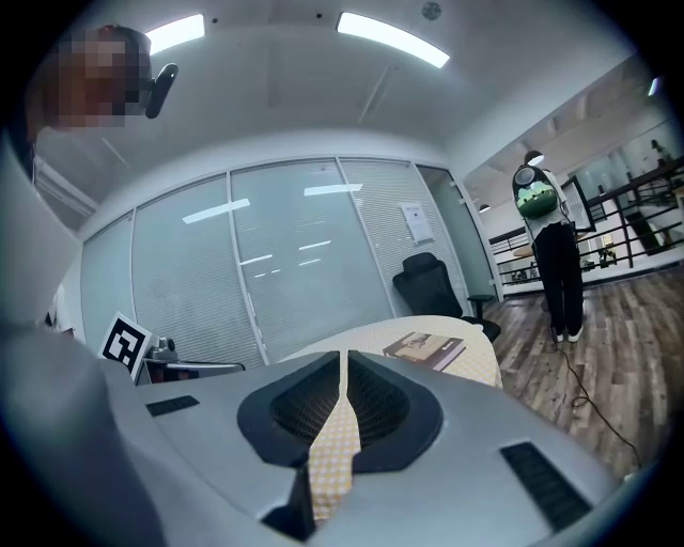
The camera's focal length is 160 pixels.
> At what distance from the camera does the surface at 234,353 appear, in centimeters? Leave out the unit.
95.6
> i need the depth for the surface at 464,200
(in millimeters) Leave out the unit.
2061
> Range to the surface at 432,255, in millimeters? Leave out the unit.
1304
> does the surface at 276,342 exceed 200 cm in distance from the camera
no
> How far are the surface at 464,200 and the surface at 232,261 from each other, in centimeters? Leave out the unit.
307.9
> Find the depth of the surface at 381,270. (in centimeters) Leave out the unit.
138.8
